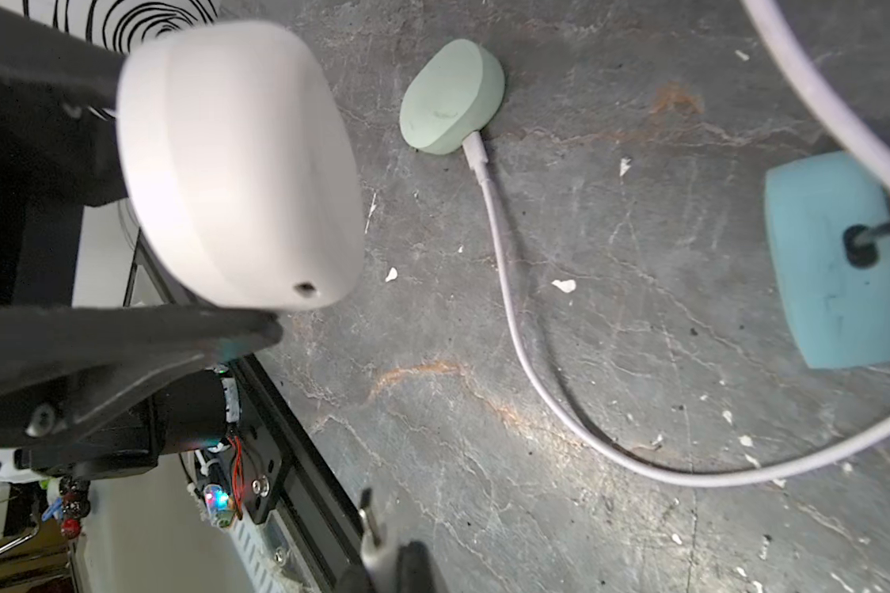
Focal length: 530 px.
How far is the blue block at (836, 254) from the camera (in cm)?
15.7
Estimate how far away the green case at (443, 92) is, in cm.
30.3
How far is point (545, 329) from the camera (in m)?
0.263
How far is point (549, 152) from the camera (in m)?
0.282
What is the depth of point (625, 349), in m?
0.236
